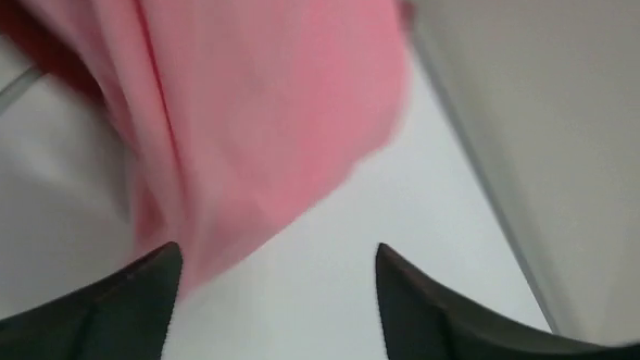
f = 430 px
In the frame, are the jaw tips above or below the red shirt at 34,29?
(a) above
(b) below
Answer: b
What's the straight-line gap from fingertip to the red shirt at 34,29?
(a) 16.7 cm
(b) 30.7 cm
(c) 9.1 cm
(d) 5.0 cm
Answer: a
